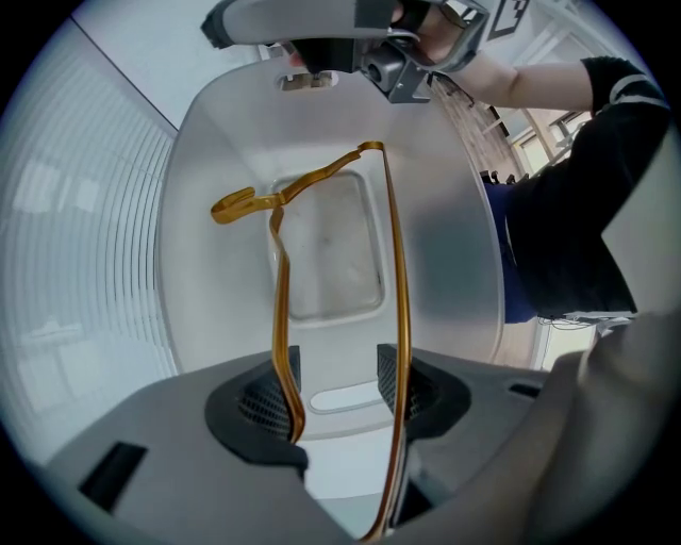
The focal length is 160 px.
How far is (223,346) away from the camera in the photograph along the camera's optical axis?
32.4cm

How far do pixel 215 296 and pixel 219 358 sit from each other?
0.16 metres

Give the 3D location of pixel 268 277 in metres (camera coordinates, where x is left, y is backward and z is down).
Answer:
(0.156, -0.336, 0.020)

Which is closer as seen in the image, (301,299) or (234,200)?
(234,200)

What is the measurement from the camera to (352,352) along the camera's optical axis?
1.125 feet

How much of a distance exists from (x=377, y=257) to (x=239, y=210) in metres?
0.28

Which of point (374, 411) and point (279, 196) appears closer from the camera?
point (279, 196)

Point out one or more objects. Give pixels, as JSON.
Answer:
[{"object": "hanger", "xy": [400, 267]}, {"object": "container", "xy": [452, 246]}]

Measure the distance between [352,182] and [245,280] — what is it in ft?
1.11

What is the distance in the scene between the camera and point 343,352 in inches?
13.44

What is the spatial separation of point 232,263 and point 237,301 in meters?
0.09

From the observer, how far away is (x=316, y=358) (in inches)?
13.28

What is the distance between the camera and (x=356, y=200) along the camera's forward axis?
355 mm

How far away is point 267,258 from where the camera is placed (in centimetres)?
33.7

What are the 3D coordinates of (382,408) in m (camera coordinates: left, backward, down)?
(-0.116, -0.342, 0.377)

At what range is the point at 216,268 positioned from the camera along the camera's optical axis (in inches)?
12.97

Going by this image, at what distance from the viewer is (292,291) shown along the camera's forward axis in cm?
33.8
